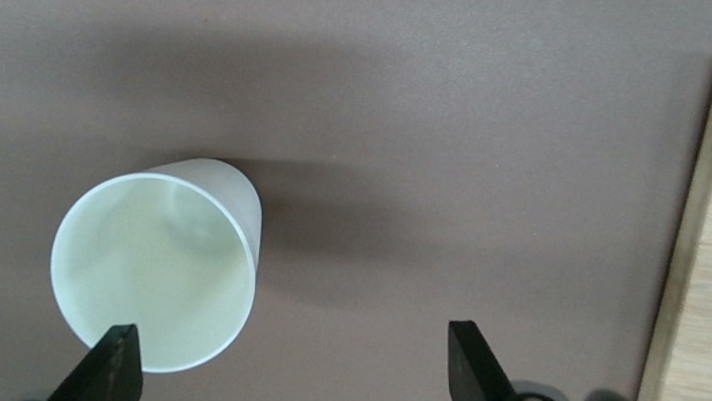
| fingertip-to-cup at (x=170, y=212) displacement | left by 68 mm / up by 11 mm / forward by 102 mm |
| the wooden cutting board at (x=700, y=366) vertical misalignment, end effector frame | down by 63 mm |
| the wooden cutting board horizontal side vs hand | right |
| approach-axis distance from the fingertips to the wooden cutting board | 84 mm |
